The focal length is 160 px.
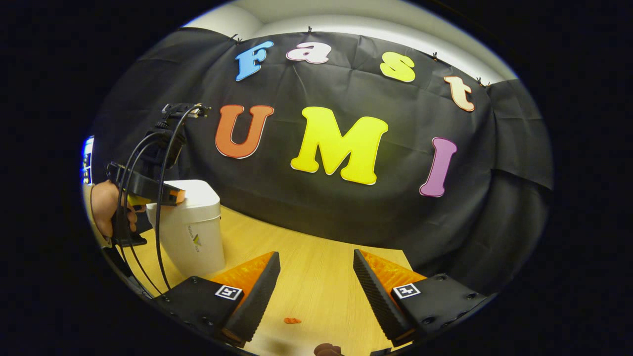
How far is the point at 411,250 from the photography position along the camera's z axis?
0.61 meters

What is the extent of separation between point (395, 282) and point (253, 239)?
605mm

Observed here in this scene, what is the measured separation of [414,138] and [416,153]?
0.228 feet

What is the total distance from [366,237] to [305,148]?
0.51 metres

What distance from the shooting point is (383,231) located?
2.051ft

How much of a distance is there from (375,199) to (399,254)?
344 mm

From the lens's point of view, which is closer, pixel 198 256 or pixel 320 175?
pixel 198 256

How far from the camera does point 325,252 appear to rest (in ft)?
1.90

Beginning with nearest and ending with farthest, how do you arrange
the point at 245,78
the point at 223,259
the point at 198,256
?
1. the point at 198,256
2. the point at 223,259
3. the point at 245,78

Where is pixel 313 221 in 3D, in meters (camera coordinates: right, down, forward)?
(-0.018, 0.191, 0.666)

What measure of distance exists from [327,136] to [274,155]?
0.23m

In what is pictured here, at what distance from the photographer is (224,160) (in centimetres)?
65.3

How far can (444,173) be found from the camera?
524 millimetres

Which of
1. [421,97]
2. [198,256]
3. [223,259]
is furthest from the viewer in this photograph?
[421,97]

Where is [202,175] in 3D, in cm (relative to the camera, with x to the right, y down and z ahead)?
(-60.8, -4.0, 66.7)

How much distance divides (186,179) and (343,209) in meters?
0.78

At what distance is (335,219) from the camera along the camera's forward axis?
0.64m

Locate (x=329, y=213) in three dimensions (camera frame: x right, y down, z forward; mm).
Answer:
(46, 145, 639)

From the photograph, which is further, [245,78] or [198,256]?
[245,78]

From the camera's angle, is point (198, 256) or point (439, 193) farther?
point (439, 193)

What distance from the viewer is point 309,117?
595mm

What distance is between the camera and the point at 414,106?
534 millimetres

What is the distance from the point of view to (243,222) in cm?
65.9
